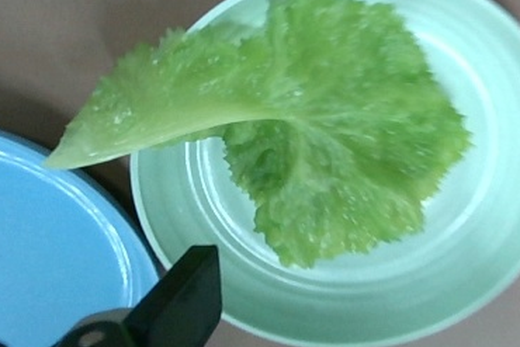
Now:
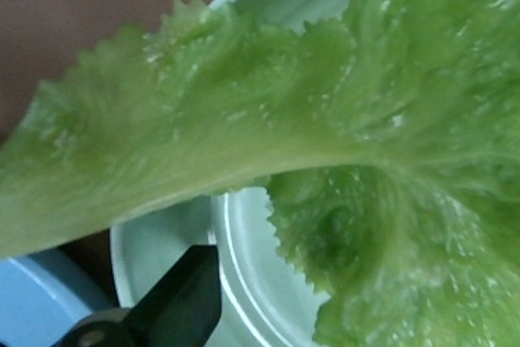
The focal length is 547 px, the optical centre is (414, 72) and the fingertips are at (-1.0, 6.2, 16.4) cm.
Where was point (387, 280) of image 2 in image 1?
[294, 187]
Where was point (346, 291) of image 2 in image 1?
[271, 196]
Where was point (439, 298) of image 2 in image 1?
[331, 204]
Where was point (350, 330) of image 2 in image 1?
[274, 219]
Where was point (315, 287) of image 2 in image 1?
[255, 201]
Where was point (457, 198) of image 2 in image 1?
[336, 140]
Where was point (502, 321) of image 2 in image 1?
[372, 218]
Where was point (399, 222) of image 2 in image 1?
[300, 153]
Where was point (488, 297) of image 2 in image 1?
[362, 202]
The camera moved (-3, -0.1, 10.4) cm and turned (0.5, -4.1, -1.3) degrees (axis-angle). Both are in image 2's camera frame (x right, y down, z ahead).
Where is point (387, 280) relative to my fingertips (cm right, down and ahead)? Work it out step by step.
In image 1: (294, 187)
Lens distortion: small
Without the rotation = (294, 187) rotated by (-0.5, 4.1, 1.3) degrees = (332, 188)
Shift in y = 188 − 280 = -92 px
Pixels from centre = 188 − 72 = 116 px
Depth = (focal length × move down − pixels from centre × move ahead) ÷ shift = (547 × (-0.1) − 116 × 10.4) ÷ (-92) = (-54.7 − 1206.4) ÷ (-92) = -1261.1 ÷ (-92) = 13.7 cm
Right of the camera = (x − centre x) × depth ÷ focal length = (387 − 414) × 13.7 ÷ 547 = -0.7 cm
Down from the camera = (y − centre y) × depth ÷ focal length = (280 − 72) × 13.7 ÷ 547 = 5.2 cm
Offset = (right, down, depth) − fingertips = (-0.7, 5.2, 13.7) − (-1.0, 6.2, 16.4) = (0.3, -1.0, -2.7) cm
Would closing now pinch that exact spot? maybe
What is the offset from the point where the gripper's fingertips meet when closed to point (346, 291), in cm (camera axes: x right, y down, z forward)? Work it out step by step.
In image 1: (271, 196)
Lens distortion: small
Without the rotation = (271, 196) rotated by (-0.5, 4.1, 1.3) degrees = (309, 196)
Shift in y = 196 − 291 = -95 px
Pixels from centre = 196 − 72 = 124 px
Depth = (focal length × move down − pixels from centre × move ahead) ÷ shift = (547 × (-0.1) − 124 × 10.4) ÷ (-95) = (-54.7 − 1289.6) ÷ (-95) = -1344.3 ÷ (-95) = 14.2 cm
Right of the camera = (x − centre x) × depth ÷ focal length = (346 − 414) × 14.2 ÷ 547 = -1.8 cm
Down from the camera = (y − centre y) × depth ÷ focal length = (291 − 72) × 14.2 ÷ 547 = 5.7 cm
Offset = (right, down, depth) − fingertips = (-1.8, 5.7, 14.2) − (-1.0, 6.2, 16.4) = (-0.8, -0.5, -2.2) cm
Would closing now pinch that exact spot? yes
